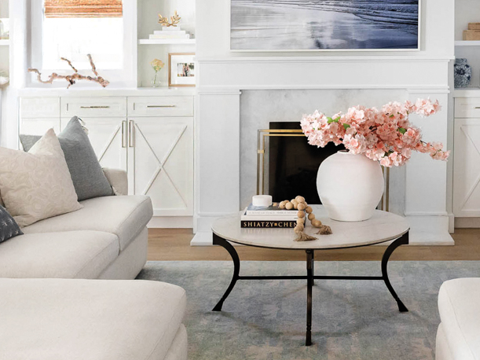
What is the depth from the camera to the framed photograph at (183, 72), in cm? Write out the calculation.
Edges: (182, 53), (182, 86)
Physical size across the line of sight ≈ 25.2 cm
Apparent size = 86 − 53 = 33 px
Focal length ≈ 750 px
Distance from the camera = focal length × physical size ÷ apparent size = 750 × 25.2 ÷ 33 = 572.7 cm
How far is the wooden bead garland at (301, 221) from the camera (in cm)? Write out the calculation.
Edges: (294, 197), (314, 239)
Physical size across the line of sight ≈ 20.8 cm
Apparent size = √((314 − 294)² + (239 − 197)²) = 47 px
Distance from the camera = focal length × physical size ÷ apparent size = 750 × 20.8 ÷ 47 = 331.9 cm
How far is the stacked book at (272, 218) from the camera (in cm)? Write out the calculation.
Edges: (240, 216), (297, 218)
Physical size across the line of sight ≈ 25.8 cm
Apparent size = √((297 − 240)² + (218 − 216)²) = 57 px
Distance from the camera = focal length × physical size ÷ apparent size = 750 × 25.8 ÷ 57 = 339.5 cm
